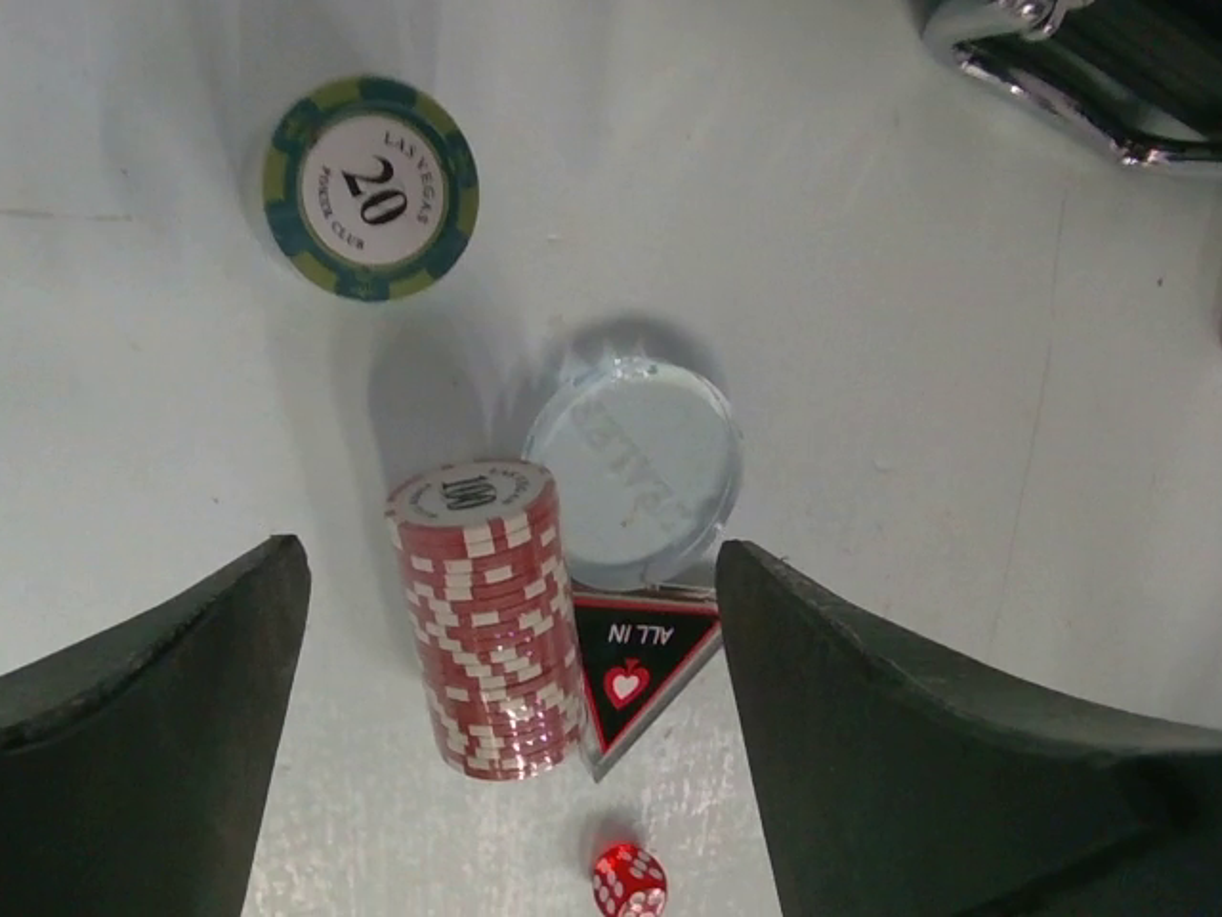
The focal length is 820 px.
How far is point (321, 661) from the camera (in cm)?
21.1
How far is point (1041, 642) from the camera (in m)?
0.31
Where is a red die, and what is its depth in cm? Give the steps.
Position in the image: (629, 881)
Edge pixels: (592, 877), (667, 877)
Span in the image = 667 - 592 = 75 px
Actual span ≈ 2.4 cm
Distance from the camera = focal length * actual span / span in the image = 820 * 2.4 / 75 = 26.2 cm
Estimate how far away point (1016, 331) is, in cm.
25.9
